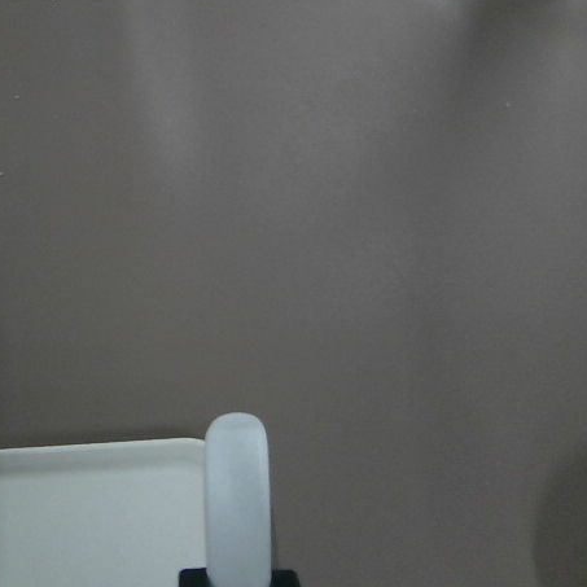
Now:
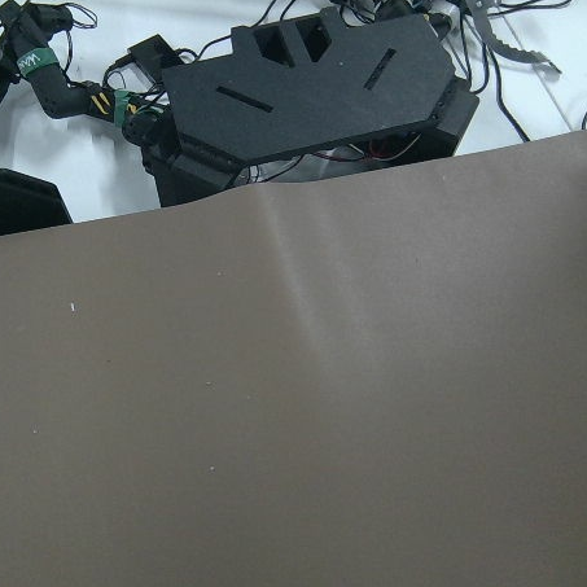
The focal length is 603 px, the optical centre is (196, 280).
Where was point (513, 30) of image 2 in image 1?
out of view
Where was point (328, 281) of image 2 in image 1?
[167, 32]
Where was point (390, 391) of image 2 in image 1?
[202, 139]
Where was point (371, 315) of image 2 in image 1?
[202, 69]
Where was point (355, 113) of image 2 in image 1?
out of view
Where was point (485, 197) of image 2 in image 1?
out of view
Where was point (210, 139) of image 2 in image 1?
out of view
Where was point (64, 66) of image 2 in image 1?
out of view
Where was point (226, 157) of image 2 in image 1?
out of view
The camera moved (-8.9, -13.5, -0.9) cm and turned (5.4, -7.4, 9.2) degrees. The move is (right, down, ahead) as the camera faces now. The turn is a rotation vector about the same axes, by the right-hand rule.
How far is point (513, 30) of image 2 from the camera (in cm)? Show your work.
Match in image 1: out of view, so can't triangulate
Estimated depth ~ 71.2 cm
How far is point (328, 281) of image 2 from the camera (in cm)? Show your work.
Match in image 1: (167, 32)
Lens distortion: small
Corrected for the turn = (167, 32) rotated by (-5.4, 7.4, -9.2) degrees = (211, 98)
Parallax in y = 98 - 281 = -183 px
Pixels from centre = 98 - 280 = -182 px
Depth = (focal length * move down - pixels from centre * move ahead) / parallax = (603 * (-13.5) - (-182) * (-0.9)) / (-183) = (-8140.5 - 163.8) / (-183) = -8304.3 / (-183) = 45.4 cm
